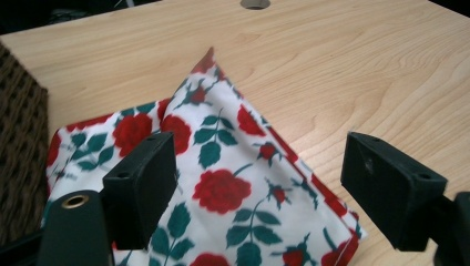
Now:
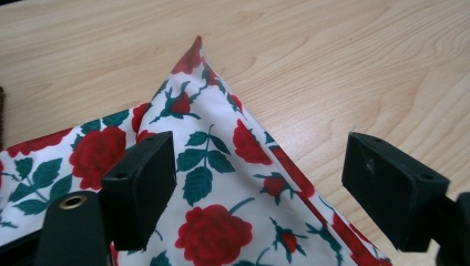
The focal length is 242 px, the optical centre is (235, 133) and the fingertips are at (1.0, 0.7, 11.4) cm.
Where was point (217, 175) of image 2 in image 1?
[224, 148]
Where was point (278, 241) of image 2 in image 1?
[271, 194]
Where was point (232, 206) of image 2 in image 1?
[235, 170]
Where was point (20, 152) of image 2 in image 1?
[75, 128]
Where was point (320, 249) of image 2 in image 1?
[302, 198]
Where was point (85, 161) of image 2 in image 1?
[123, 137]
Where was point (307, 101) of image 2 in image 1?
[296, 101]
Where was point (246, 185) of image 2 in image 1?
[246, 154]
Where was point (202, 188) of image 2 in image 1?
[213, 157]
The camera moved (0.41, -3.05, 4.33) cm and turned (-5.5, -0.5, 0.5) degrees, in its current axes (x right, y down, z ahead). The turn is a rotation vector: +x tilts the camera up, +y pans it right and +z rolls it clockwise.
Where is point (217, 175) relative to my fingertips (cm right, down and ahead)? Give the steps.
Same point in image 1: (224, 148)
Lens distortion: small
Corrected for the turn = (224, 148) rotated by (5.5, 0.5, -0.5) degrees = (226, 125)
Disparity in y = 125 - 175 = -50 px
Pixels from centre = 125 - 133 = -8 px
Depth = (focal length * move down - pixels from centre * move ahead) / disparity = (242 * (-3.05) - (-8) * 4.33) / (-50) = (-738.1 - (-34.64)) / (-50) = -703.46 / (-50) = 14.1 cm
Right of the camera = (x - centre x) * depth / focal length = (217 - 235) * 14.1 / 242 = -1.0 cm
Down from the camera = (y - centre y) * depth / focal length = (175 - 133) * 14.1 / 242 = 2.4 cm
Offset = (right, down, depth) - fingertips = (-1.0, 2.4, 14.1) - (1.0, 0.7, 11.4) = (-2.0, 1.7, 2.7) cm
Between the fingers? no
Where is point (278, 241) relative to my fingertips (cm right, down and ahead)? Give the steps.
Same point in image 1: (271, 194)
Lens distortion: small
Corrected for the turn = (271, 194) rotated by (5.5, 0.5, -0.5) degrees = (273, 170)
Disparity in y = 170 - 241 = -71 px
Pixels from centre = 170 - 133 = 37 px
Depth = (focal length * move down - pixels from centre * move ahead) / disparity = (242 * (-3.05) - 37 * 4.33) / (-71) = (-738.1 - 160.21) / (-71) = -898.31 / (-71) = 12.7 cm
Right of the camera = (x - centre x) * depth / focal length = (278 - 235) * 12.7 / 242 = 2.3 cm
Down from the camera = (y - centre y) * depth / focal length = (241 - 133) * 12.7 / 242 = 5.7 cm
Offset = (right, down, depth) - fingertips = (2.3, 5.7, 12.7) - (1.0, 0.7, 11.4) = (1.3, 5.0, 1.3) cm
Between the fingers? no
